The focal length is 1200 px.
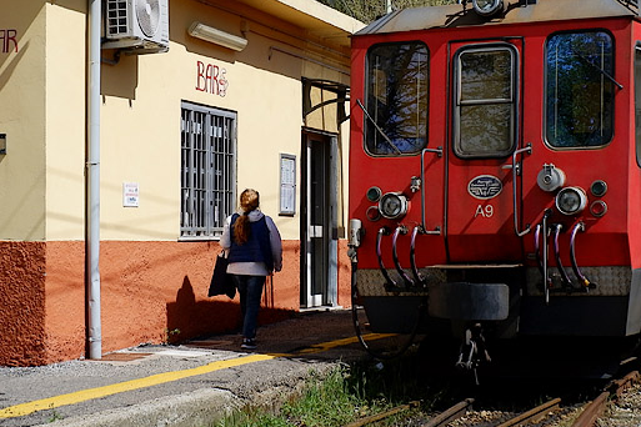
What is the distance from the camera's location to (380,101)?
9.93 metres

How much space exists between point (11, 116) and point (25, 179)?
54 centimetres

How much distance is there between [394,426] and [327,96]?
7.91 metres

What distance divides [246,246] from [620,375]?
3657 millimetres

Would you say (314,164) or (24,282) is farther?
(314,164)

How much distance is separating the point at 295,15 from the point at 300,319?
11.9ft

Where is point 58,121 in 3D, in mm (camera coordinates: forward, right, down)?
(10100, -2194, -771)

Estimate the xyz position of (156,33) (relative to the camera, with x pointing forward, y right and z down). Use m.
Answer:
(10.78, -1.47, -1.62)

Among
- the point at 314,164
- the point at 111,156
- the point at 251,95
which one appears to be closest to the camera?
the point at 111,156

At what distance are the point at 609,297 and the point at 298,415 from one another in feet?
8.10

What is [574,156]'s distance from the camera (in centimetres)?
910

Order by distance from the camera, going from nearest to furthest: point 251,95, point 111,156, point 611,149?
point 611,149 < point 111,156 < point 251,95

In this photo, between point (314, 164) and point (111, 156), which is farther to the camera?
point (314, 164)

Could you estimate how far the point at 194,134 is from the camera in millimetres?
12560

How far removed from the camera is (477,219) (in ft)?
30.7

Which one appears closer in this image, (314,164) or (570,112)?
(570,112)

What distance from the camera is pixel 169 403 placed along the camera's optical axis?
26.0 ft

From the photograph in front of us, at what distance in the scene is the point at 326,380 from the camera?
9.78 meters

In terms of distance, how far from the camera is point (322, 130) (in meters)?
16.0

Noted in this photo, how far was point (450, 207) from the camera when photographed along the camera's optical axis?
9479 mm

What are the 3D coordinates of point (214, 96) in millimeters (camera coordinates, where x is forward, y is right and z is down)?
(12854, -1136, -1251)

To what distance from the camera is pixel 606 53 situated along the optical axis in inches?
358

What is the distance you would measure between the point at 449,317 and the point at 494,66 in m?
2.04
